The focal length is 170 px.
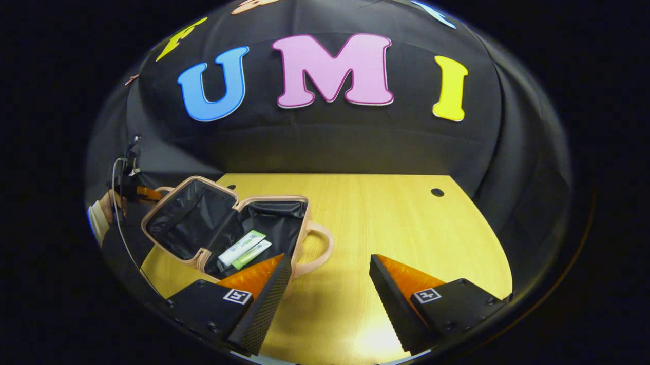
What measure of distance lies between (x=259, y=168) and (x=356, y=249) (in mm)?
540

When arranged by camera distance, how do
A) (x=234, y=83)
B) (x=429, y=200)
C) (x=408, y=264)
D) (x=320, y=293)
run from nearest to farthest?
(x=320, y=293) → (x=408, y=264) → (x=234, y=83) → (x=429, y=200)

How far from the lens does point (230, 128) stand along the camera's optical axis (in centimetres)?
51.9

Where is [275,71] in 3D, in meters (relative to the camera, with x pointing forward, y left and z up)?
(0.380, 0.151, 0.393)

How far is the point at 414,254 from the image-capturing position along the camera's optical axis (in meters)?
0.329

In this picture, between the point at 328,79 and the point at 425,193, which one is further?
the point at 425,193

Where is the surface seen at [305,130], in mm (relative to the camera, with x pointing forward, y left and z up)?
(534, 67, 202)

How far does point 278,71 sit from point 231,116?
0.795ft

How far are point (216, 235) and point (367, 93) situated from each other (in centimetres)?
61.6

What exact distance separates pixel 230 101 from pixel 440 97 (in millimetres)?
726

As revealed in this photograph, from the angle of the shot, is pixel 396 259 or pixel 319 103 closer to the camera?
pixel 396 259

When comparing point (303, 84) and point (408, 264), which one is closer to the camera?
point (408, 264)

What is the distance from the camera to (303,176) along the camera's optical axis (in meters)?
0.686

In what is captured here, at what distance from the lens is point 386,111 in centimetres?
46.3

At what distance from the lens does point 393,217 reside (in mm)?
455

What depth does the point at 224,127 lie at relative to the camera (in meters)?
0.513

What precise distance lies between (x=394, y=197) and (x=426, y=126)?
0.318 metres

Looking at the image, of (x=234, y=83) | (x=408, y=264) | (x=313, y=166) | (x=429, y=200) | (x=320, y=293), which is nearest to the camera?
(x=320, y=293)

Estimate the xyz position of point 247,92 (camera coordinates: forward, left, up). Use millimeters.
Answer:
(420, 252, 337)

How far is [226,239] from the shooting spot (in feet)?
1.134

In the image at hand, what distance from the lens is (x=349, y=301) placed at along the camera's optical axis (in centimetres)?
24.4

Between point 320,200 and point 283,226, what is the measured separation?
0.172 meters

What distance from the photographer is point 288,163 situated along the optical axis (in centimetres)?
64.7
